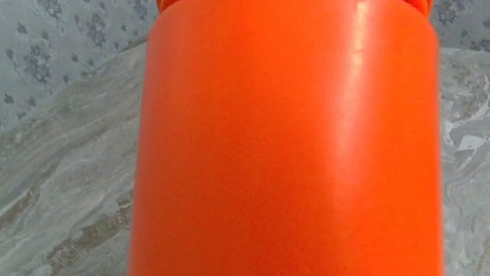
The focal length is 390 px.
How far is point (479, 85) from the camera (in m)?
0.476
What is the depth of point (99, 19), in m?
0.584
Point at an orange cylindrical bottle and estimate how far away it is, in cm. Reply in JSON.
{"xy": [285, 275], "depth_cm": 4.8}
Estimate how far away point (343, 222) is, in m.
0.049
